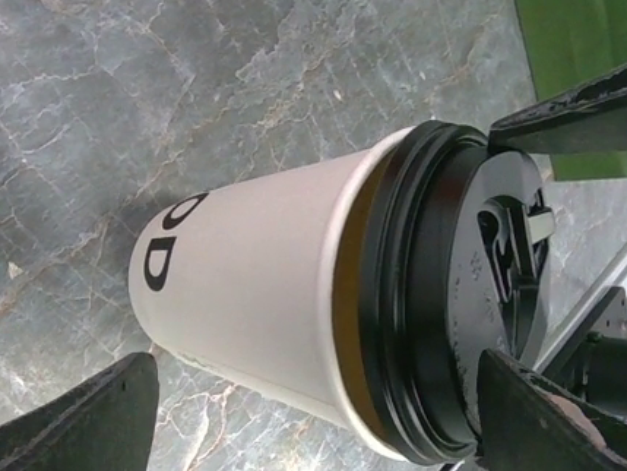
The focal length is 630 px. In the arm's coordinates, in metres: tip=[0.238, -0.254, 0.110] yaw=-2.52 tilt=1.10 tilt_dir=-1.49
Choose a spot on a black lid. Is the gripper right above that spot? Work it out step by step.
Black lid: at (452, 264)
Going straight down, the gripper lands at: (314, 367)
Gap right in the picture ≈ 0.016 m
Gap up in the picture ≈ 0.024 m
Picture right, in the arm's axes = (cos(yaw), sin(yaw)) = (cos(-2.52), sin(-2.52)) = (-0.813, -0.582)
Picture up, in the arm's axes = (-sin(yaw), cos(yaw)) = (0.582, -0.813)
Move = gap right × picture right + gap up × picture up = 0.016 × (-0.813, -0.582) + 0.024 × (0.582, -0.813) = (0.001, -0.029) m
New position = tip + move = (0.238, -0.254) + (0.001, -0.029) = (0.239, -0.283) m
Length of the move = √(0.001² + (-0.029)²) = 0.029 m
Lined up (within 0.02 m)? 0.029 ≥ 0.02, so no
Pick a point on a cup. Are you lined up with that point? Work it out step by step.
Cup: at (332, 278)
Going straight down, the gripper lands at: (314, 367)
Gap right in the picture ≈ -0.001 m
Gap up in the picture ≈ 0.021 m
Picture right, in the arm's axes = (cos(yaw), sin(yaw)) = (cos(-2.52), sin(-2.52)) = (-0.813, -0.582)
Picture up, in the arm's axes = (-sin(yaw), cos(yaw)) = (0.582, -0.813)
Move = gap right × picture right + gap up × picture up = -0.001 × (-0.813, -0.582) + 0.021 × (0.582, -0.813) = (0.013, -0.016) m
New position = tip + move = (0.238, -0.254) + (0.013, -0.016) = (0.251, -0.270) m
Length of the move = √(0.013² + (-0.016)²) = 0.021 m
Lined up (within 0.02 m)? 0.021 ≥ 0.02, so no
